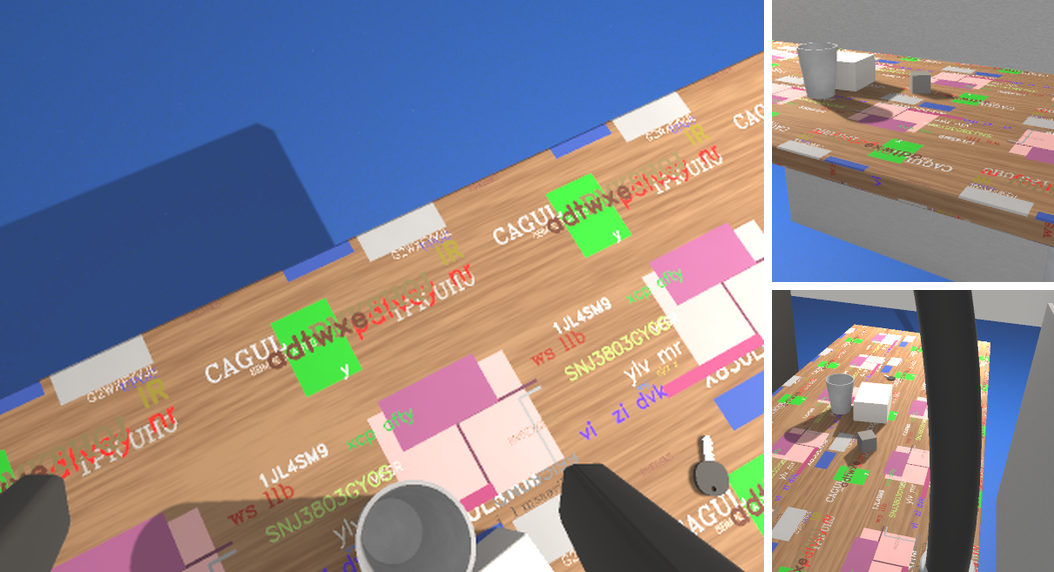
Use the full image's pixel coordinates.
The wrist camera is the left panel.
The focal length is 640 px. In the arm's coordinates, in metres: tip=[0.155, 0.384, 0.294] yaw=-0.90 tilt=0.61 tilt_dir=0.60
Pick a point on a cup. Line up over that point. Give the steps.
Cup: pixel (414, 530)
Going straight down, the gripper lands at: (288, 480)
Offset right in the image ≈ 0.095 m
Offset up in the image ≈ -0.038 m
Image right, in the arm's axes = (cos(yaw), sin(yaw)) = (cos(-0.90), sin(-0.90)) = (0.622, -0.783)
Image up, in the arm's axes = (-sin(yaw), cos(yaw)) = (0.783, 0.622)
Move = offset right × image right + offset up × image up = 0.095 × (0.622, -0.783) + (-0.038) × (0.783, 0.622) = (0.029, -0.098) m
New position = tip + move = (0.155, 0.384) + (0.029, -0.098) = (0.184, 0.286) m
Distance to move = √(0.029² + (-0.098)²) = 0.102 m
Lined up to begin with (within 0.02 m)? 0.102 ≥ 0.02, so no
